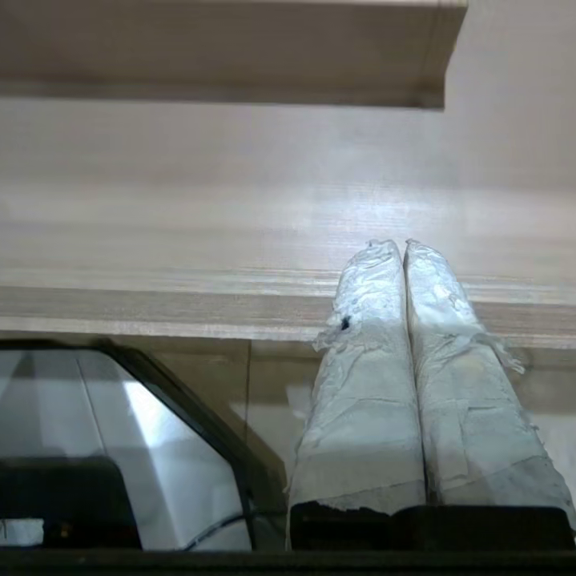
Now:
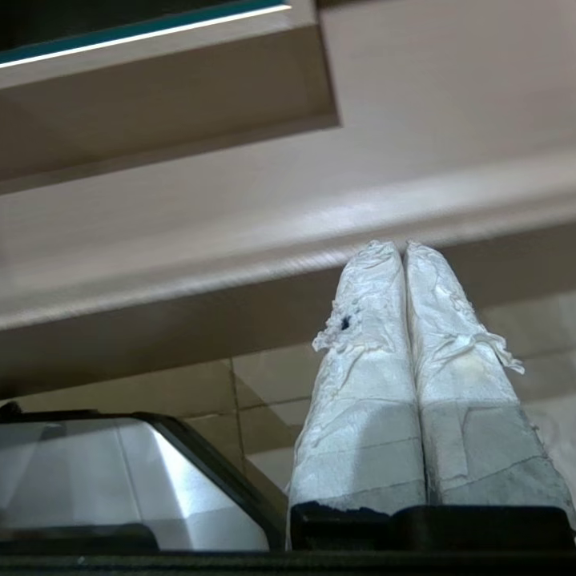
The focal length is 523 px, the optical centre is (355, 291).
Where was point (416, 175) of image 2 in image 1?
[513, 188]
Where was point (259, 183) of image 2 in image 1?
[339, 155]
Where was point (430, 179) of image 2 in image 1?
[526, 197]
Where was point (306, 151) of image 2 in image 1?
[397, 131]
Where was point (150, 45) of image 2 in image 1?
out of view
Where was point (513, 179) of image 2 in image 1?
out of view
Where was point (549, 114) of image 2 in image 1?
out of view
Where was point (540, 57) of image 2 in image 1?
out of view
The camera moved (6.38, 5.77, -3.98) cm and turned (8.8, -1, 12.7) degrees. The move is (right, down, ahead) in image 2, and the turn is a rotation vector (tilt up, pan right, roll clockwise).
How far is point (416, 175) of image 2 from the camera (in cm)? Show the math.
Match in image 1: (513, 188)
Lens distortion: small
With the camera's turn undone = (513, 188) rotated by (-8.8, 1, -12.7) degrees = (502, 236)
Shift in x = 502 - 416 = 86 px
Pixels from centre = 502 - 355 = 147 px
Depth = (focal length * move right - pixels from centre * move ahead) / shift = (523 * 6.38 - 147 * (-3.98)) / 86 = (3336.74 - (-585.06)) / 86 = 3921.8 / 86 = 45.6 cm
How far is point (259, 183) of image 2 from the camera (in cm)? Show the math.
Match in image 1: (339, 155)
Lens distortion: small
With the camera's turn undone = (339, 155) rotated by (-8.8, 1, -12.7) degrees = (328, 243)
Shift in x = 328 - 259 = 69 px
Pixels from centre = 328 - 355 = -27 px
Depth = (focal length * move right - pixels from centre * move ahead) / shift = (523 * 6.38 - (-27) * (-3.98)) / 69 = (3336.74 - 107.46) / 69 = 3229.28 / 69 = 46.8 cm
